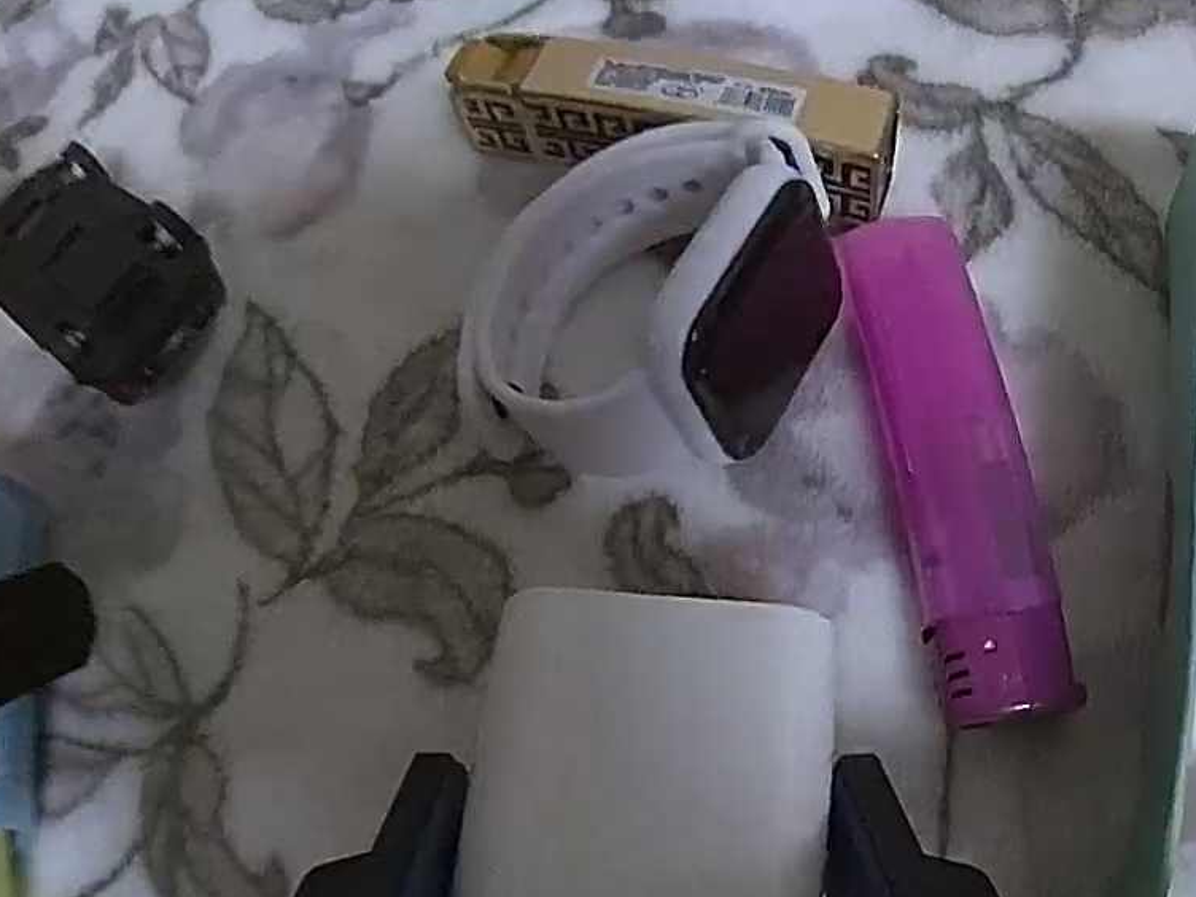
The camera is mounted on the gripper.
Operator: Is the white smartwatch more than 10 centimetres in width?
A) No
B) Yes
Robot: A) No
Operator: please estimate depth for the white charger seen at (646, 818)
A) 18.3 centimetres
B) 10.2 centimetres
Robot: B) 10.2 centimetres
